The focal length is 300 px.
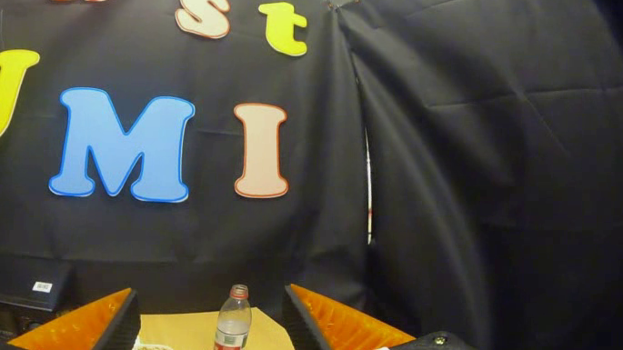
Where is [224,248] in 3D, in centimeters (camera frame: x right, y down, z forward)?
(-22.3, 22.5, 72.7)

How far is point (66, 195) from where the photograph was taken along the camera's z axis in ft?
1.56

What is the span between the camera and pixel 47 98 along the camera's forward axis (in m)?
0.45

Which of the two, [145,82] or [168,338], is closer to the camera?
[168,338]

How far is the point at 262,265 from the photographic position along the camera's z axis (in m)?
0.80

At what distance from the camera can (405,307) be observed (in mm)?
898

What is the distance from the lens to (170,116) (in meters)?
0.65

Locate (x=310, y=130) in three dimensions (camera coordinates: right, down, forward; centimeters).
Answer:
(0.1, -16.4, 95.5)

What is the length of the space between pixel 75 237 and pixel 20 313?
33.4 centimetres

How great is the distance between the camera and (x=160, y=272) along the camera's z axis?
24.09 inches

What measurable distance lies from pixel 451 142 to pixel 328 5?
87.6 cm

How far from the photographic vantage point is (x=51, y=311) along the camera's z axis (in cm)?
22.9

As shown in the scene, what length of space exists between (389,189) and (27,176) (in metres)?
1.08

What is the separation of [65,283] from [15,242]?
247 millimetres

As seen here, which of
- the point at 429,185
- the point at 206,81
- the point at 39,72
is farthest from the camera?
the point at 429,185

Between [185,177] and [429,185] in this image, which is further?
[429,185]

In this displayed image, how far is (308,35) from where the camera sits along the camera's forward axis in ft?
3.39

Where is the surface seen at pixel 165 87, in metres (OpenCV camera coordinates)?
(-0.361, -0.261, 0.645)

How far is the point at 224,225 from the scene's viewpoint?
28.71 inches

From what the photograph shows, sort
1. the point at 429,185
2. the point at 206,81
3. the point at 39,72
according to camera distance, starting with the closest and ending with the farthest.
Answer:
1. the point at 39,72
2. the point at 206,81
3. the point at 429,185

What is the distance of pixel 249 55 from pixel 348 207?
651 mm

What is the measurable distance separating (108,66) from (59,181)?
35.5cm

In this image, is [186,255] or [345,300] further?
[345,300]
